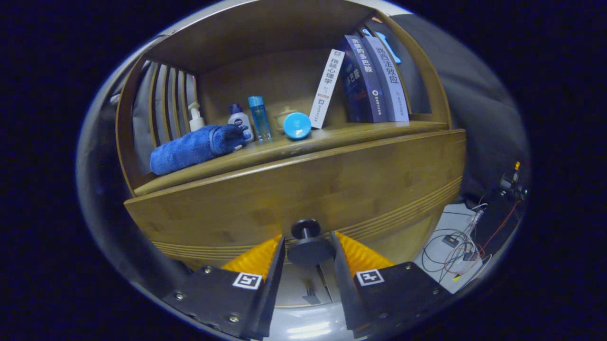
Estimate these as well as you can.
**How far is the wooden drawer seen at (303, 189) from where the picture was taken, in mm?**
139 millimetres

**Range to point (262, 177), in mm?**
129 millimetres

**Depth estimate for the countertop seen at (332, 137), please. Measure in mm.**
152 millimetres

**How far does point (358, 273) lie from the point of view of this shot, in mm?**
67 millimetres

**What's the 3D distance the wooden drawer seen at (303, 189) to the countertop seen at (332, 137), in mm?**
67 millimetres

